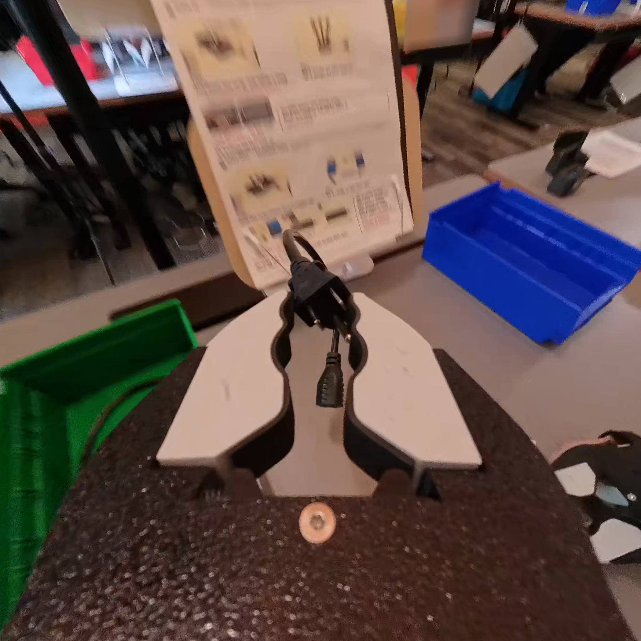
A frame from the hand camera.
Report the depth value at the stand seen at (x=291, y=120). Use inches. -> 14.7
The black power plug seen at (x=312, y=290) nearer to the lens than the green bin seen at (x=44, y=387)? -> Yes.
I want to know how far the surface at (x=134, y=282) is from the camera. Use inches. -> 22.0
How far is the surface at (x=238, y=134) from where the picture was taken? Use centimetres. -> 35.2
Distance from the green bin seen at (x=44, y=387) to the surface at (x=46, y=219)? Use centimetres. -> 208.2
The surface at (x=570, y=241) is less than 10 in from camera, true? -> No.
